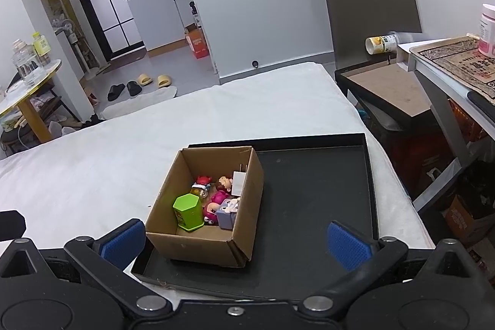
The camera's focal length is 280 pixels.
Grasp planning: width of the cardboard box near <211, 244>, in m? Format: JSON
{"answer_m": 0.181}
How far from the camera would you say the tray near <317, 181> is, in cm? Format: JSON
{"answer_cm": 54.5}
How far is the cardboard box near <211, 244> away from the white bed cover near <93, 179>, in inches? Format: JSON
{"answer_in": 20.6}
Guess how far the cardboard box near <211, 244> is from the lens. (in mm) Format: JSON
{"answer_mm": 403}
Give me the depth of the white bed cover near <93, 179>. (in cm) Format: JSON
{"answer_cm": 75.6}
